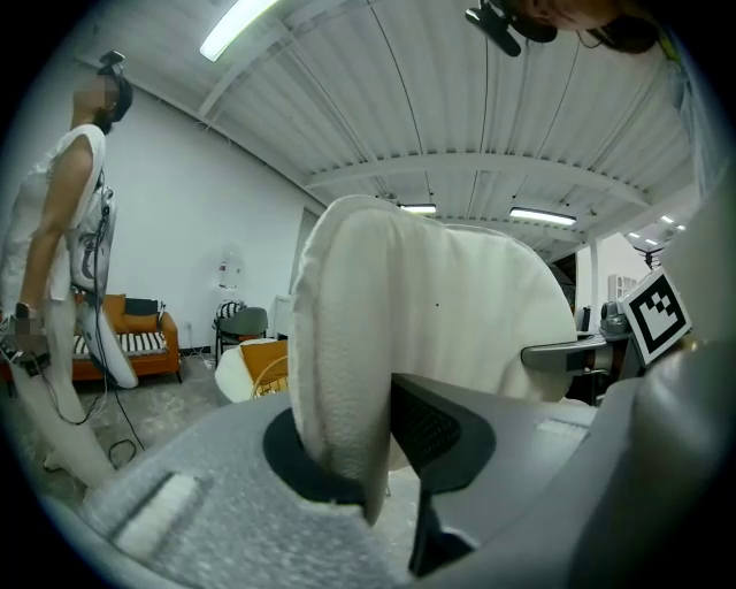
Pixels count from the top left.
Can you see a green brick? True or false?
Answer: false
So how far away from us is the cushion @ (460, 311) in this picture? Tell me briefly.
Answer: About 15 cm from the camera.
Say the depth of the spot at (293, 222). Tell me briefly.
Answer: Somewhere near 264 cm.
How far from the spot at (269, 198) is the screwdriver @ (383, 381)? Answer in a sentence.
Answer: This photo doesn't show any screwdriver.
